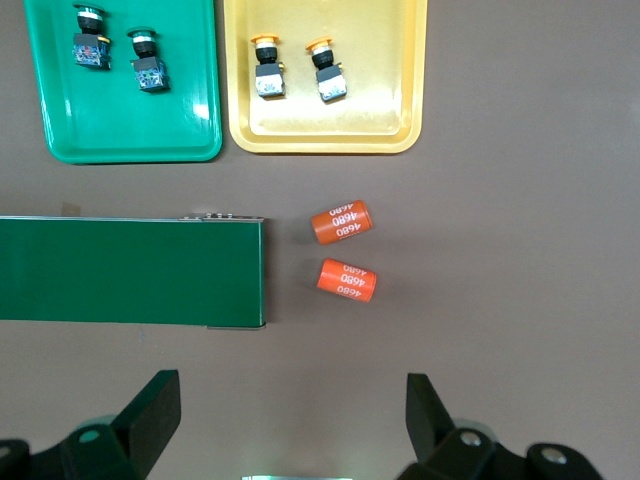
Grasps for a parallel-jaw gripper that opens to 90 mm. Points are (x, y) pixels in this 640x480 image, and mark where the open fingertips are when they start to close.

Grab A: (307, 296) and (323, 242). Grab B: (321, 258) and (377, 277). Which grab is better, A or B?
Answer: B

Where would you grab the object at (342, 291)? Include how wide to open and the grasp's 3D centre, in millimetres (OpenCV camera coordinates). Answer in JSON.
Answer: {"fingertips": [[346, 302], [347, 251]], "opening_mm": 81, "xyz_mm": [37, 54, 590]}

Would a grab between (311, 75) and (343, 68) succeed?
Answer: Yes

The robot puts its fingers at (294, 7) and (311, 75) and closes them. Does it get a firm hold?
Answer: No

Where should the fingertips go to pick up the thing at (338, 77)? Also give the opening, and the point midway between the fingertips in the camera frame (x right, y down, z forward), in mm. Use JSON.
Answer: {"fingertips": [[308, 77], [345, 64]], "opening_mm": 54, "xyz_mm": [6, -236, 534]}

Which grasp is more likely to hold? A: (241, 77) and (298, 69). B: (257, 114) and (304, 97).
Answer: A

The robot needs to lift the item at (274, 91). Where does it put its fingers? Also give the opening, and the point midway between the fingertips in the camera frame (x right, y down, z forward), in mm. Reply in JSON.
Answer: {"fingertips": [[250, 69], [289, 65]], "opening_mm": 54, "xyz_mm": [-73, -242, 535]}

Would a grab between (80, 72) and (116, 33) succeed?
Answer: Yes

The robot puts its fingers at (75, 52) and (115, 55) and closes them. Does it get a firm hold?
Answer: Yes

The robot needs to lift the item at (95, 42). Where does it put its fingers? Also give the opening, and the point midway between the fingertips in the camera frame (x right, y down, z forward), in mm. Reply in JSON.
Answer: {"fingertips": [[68, 54], [123, 51]], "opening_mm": 78, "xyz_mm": [-317, -265, 537]}

